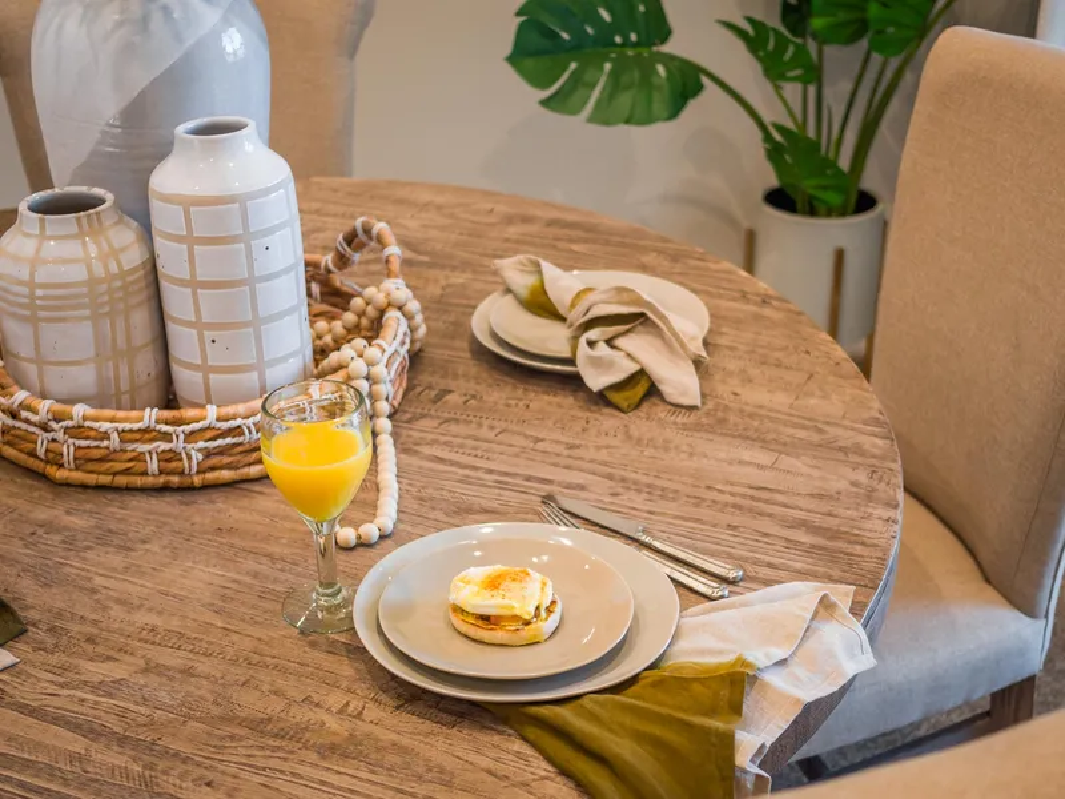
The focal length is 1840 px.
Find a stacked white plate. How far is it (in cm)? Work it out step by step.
Location: (546, 670)
Endpoints: (357, 614), (679, 611)
Size in the image = √((679 − 357)² + (614 − 611)²) = 322 px
Physical size ≈ 25.8 cm
Distance from the camera = focal length × physical size ÷ size in the image = 1840 × 25.8 ÷ 322 = 147.4 cm
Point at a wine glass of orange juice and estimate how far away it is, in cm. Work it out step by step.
Location: (317, 484)
Endpoints: (314, 380), (322, 630)
Size in the image = √((322 − 314)² + (630 − 380)²) = 250 px
Physical size ≈ 20.3 cm
Distance from the camera = focal length × physical size ÷ size in the image = 1840 × 20.3 ÷ 250 = 149.4 cm
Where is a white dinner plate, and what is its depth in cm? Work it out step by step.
Location: (546, 687)
Endpoints: (354, 615), (679, 615)
Size in the image = 679 − 354 = 325 px
Physical size ≈ 25.9 cm
Distance from the camera = focal length × physical size ÷ size in the image = 1840 × 25.9 ÷ 325 = 146.6 cm
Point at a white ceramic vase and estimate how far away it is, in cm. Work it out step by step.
Location: (229, 264)
Endpoints: (216, 117), (242, 400)
Size in the image = √((242 − 216)² + (400 − 117)²) = 284 px
Physical size ≈ 26.0 cm
Distance from the camera = focal length × physical size ÷ size in the image = 1840 × 26.0 ÷ 284 = 168.5 cm
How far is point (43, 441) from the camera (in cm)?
167.7
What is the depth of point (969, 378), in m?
2.026
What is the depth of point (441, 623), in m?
1.468
